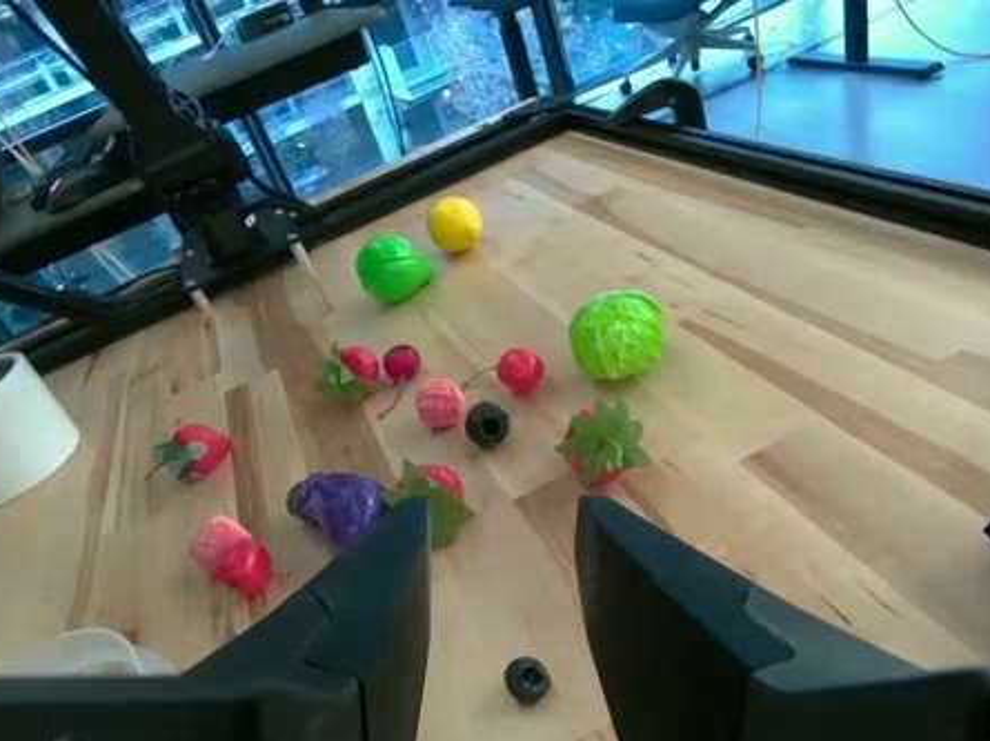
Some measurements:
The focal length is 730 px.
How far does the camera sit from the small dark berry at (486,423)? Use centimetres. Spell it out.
Thirty-seven centimetres.
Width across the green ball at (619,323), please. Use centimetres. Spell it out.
Five centimetres.
